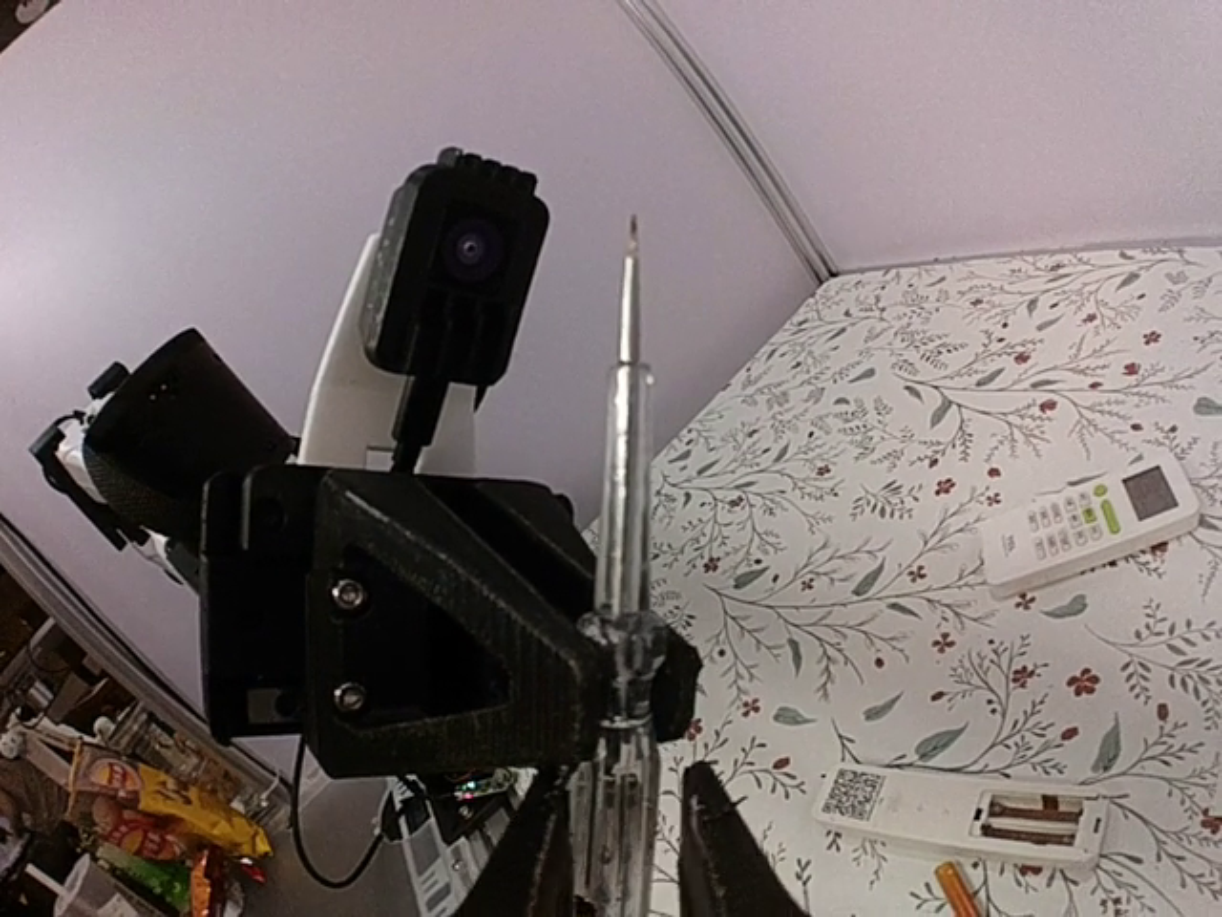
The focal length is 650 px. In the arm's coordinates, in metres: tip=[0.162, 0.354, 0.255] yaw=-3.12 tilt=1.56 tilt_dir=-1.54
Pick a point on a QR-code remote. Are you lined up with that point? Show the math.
QR-code remote: at (854, 791)
Spot straight below the gripper: (622, 788)
Error right in the image ≈ -0.018 m (measured in the arm's xy plane; from this camera angle, the point appears right of the landing spot)
Error up in the image ≈ 0.120 m
Image right, in the arm's axes = (cos(yaw), sin(yaw)) = (cos(-3.12), sin(-3.12)) = (-1.000, -0.022)
Image up, in the arm's axes = (-sin(yaw), cos(yaw)) = (0.022, -1.000)
Move = error right × image right + error up × image up = -0.018 × (-1.000, -0.022) + 0.120 × (0.022, -1.000) = (0.021, -0.120) m
Goal = tip + move = (0.162, 0.354) + (0.021, -0.120) = (0.183, 0.234) m
Length of the move = √(0.021² + (-0.120)²) = 0.122 m
Lined up (within 0.02 m)? 0.122 ≥ 0.02, so no
